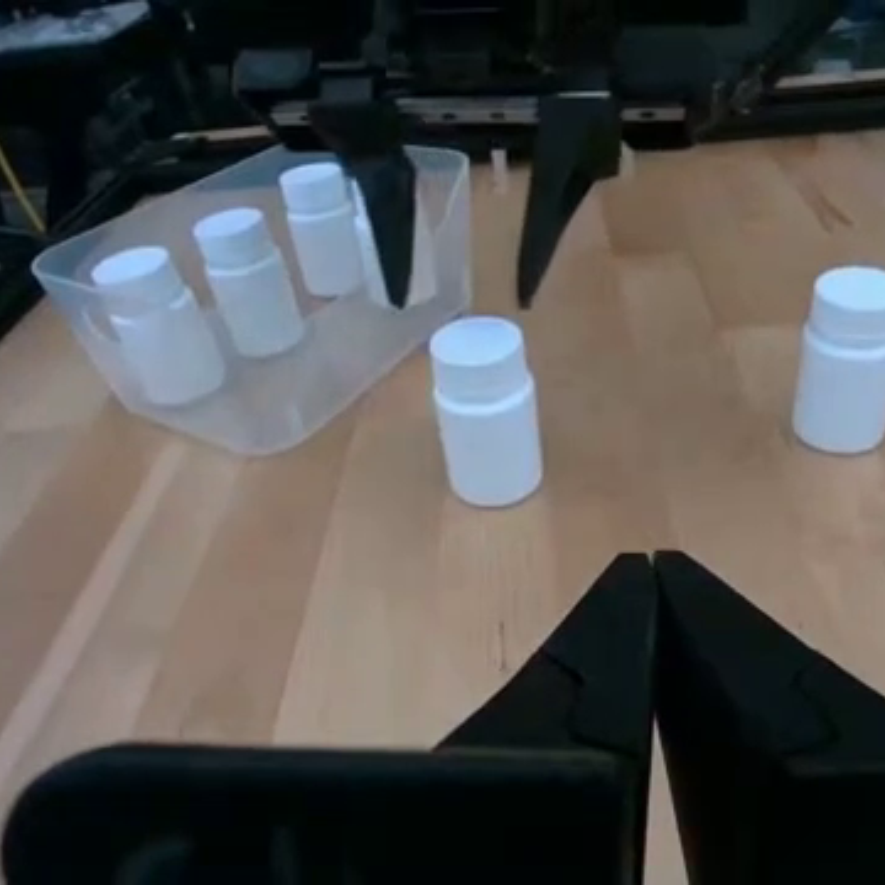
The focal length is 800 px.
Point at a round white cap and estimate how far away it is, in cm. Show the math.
Position in the image: (475, 347)
Edges: (433, 358), (524, 358)
Size in the image = 524 − 433 = 91 px
Physical size ≈ 3.4 cm
Distance = focal length × physical size / size in the image = 800 × 3.4 / 91 = 29.9 cm
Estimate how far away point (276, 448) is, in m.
0.371
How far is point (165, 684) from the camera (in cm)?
27.3
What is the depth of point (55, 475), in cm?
37.3
